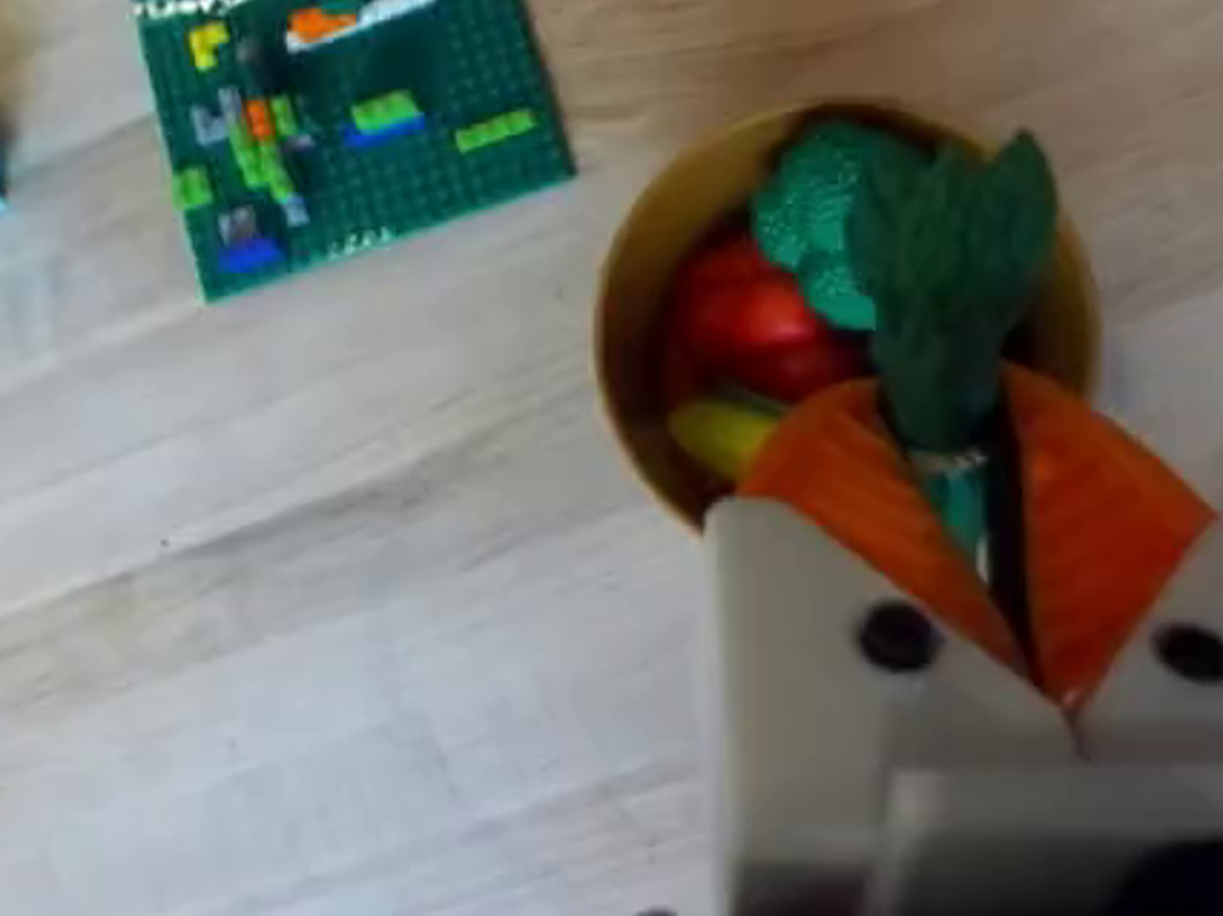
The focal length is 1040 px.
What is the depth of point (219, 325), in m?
0.44
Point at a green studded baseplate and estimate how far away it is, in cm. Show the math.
Location: (452, 53)
Endpoints: (162, 127), (523, 9)
Size in pixels = √((523 − 162)² + (127 − 9)²) = 380 px
Actual size ≈ 16.7 cm
Distance = focal length × actual size / size in pixels = 1040 × 16.7 / 380 = 45.7 cm
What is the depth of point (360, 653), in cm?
40.5
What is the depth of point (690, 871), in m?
0.37
